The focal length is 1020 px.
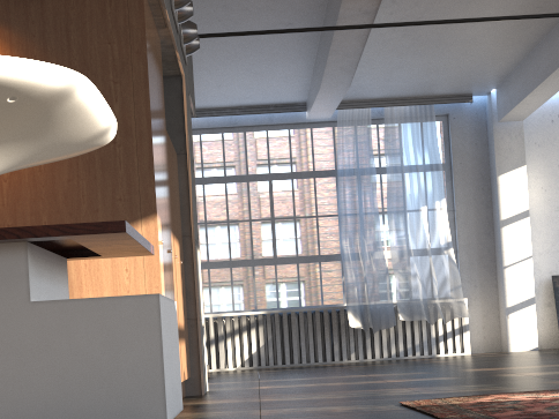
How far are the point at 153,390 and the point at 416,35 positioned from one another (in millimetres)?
9066

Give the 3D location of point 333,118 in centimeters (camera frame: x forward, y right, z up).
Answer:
(1606, 83, 139)

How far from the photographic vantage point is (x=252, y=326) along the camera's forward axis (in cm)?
1528

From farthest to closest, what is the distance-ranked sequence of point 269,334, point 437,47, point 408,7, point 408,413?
point 269,334
point 437,47
point 408,7
point 408,413

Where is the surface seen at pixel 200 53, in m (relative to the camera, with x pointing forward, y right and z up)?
(12.79, -0.97, 1.88)

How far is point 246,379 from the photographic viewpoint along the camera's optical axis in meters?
11.4

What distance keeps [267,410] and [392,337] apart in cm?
930

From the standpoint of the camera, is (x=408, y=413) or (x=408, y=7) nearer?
(x=408, y=413)

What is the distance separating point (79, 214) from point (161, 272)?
0.63 m

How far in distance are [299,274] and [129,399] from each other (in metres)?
11.5

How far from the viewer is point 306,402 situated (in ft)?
22.0

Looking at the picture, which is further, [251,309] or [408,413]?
[251,309]

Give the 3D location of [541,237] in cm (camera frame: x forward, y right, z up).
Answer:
(1590, 407, -43)

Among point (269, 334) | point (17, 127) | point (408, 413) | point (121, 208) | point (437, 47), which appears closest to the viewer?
point (17, 127)

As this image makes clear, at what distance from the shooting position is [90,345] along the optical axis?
4265 mm

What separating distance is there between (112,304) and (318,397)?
315cm

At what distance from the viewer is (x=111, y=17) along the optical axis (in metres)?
6.60

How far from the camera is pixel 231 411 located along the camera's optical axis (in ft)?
20.7

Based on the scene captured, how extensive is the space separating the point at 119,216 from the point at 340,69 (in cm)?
606

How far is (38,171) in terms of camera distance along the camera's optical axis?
6469 mm

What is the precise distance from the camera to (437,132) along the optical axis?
1604 cm

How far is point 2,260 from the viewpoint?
169 inches

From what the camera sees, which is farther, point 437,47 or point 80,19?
point 437,47
